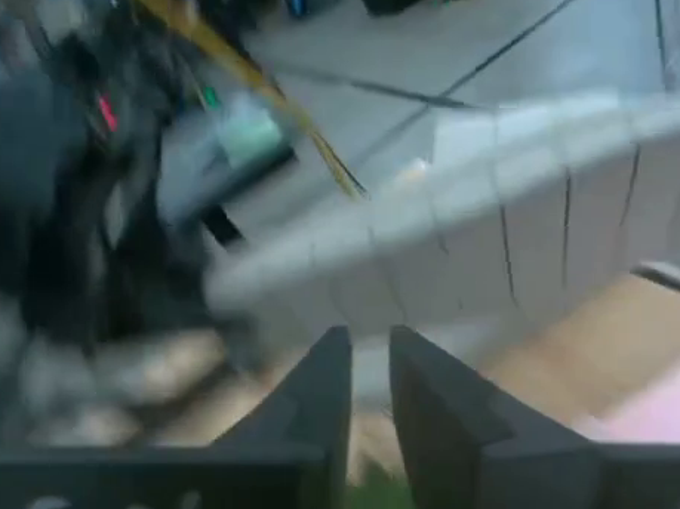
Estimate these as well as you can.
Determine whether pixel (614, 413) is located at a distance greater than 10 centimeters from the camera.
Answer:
Yes.
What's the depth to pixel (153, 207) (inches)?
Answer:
Roughly 8.7 inches.
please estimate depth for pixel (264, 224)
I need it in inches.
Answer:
Roughly 108.9 inches.
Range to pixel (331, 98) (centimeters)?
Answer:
Roughly 366.8 centimeters.
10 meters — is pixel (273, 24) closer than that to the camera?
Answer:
Yes.
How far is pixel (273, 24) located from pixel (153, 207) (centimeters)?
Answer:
Roughly 601.0 centimeters.
